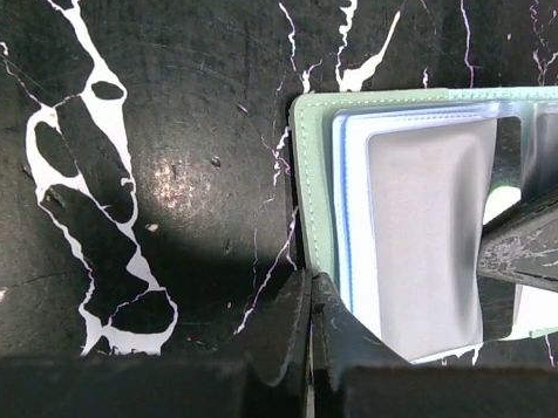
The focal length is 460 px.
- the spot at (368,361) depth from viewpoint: 0.08 meters.
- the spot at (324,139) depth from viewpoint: 0.15 meters.
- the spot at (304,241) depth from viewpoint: 0.15 meters.
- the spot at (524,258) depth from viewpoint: 0.15 meters.
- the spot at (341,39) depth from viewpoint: 0.15 meters.
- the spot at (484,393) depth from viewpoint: 0.03 meters.
